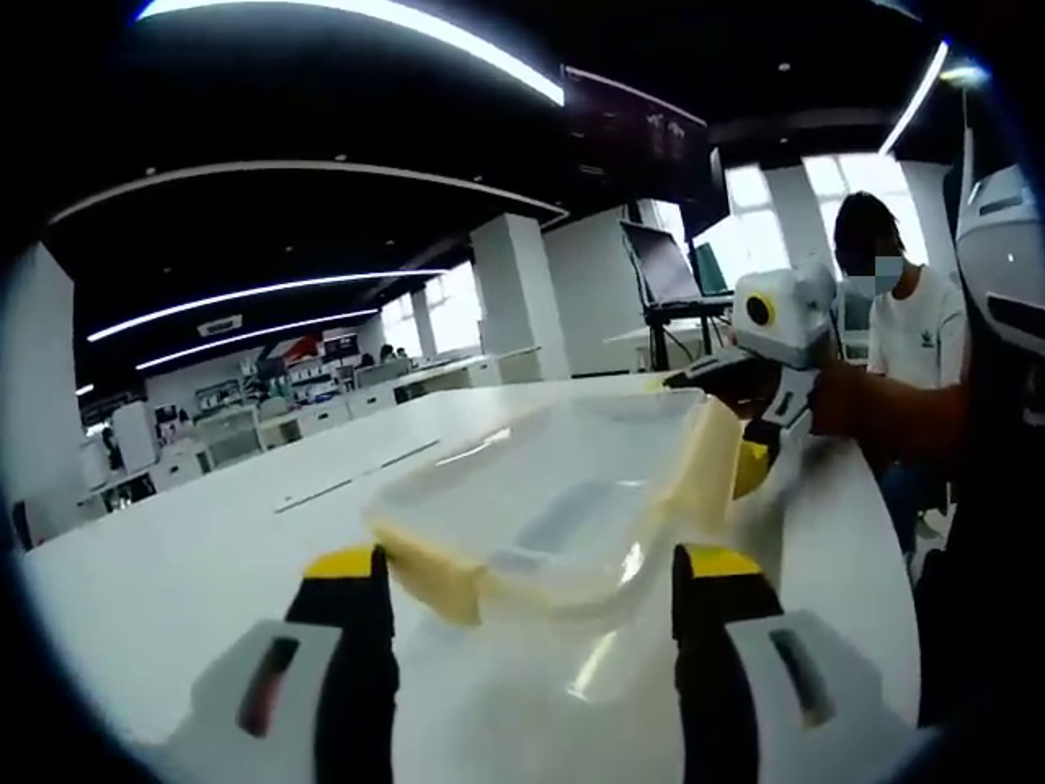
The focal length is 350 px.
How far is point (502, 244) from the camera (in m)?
4.319
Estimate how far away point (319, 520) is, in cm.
31.0
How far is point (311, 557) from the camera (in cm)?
23.3
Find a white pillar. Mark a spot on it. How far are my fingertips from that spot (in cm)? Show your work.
Where the fingertips would meet: pixel (524, 523), depth ≈ 12.4 cm
White pillar: pixel (513, 276), depth ≈ 431.6 cm
Ahead = object depth - fingertip depth = 431.6 - 12.4 = 419.2 cm
Right of the fingertips ≈ -22.7 cm
Down from the fingertips ≈ -152.6 cm
Distance = √(ahead² + right² + down²) = √(419.2² + (-22.7)² + (-152.6)²) = 446.7 cm
